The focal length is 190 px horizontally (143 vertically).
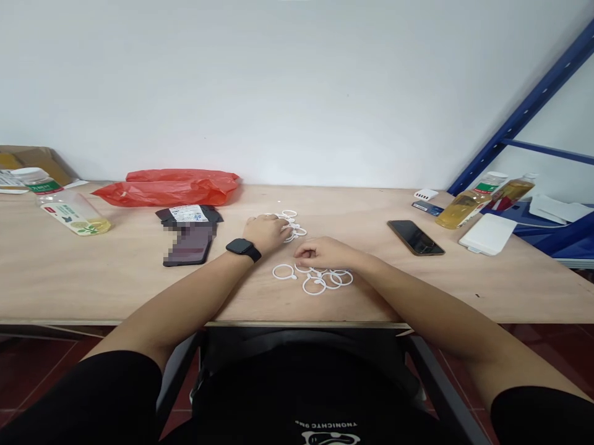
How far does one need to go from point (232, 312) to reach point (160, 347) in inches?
4.05

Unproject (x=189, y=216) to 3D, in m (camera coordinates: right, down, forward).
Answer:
(-0.301, -0.023, 0.531)

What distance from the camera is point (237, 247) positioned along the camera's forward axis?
1.174ft

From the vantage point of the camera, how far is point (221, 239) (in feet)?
1.560

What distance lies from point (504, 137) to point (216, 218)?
0.928 meters

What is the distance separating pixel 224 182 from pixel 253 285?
43.7 centimetres

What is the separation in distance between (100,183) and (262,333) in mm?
879

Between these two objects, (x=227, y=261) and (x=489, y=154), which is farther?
(x=489, y=154)

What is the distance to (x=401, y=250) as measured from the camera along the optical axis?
0.472 meters

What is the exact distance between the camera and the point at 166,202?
551 mm

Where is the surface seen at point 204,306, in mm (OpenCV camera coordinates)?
(-138, 166, 285)

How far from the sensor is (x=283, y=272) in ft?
1.270

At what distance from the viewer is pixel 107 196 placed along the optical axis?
55.6 cm

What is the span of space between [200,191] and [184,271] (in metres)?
0.318

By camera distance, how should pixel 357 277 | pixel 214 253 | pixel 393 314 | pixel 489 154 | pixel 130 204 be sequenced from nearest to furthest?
pixel 393 314 → pixel 357 277 → pixel 214 253 → pixel 130 204 → pixel 489 154

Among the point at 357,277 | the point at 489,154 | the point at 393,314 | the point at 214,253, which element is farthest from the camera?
the point at 489,154

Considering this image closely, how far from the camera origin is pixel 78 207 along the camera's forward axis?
1.394 feet

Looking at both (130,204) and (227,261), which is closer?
(227,261)

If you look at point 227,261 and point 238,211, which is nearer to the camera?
point 227,261

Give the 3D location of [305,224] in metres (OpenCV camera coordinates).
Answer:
(0.023, 0.007, 0.541)

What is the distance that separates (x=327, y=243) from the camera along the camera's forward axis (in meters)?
0.375

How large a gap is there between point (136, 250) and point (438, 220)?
2.698 feet

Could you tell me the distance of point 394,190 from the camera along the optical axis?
29.68 inches
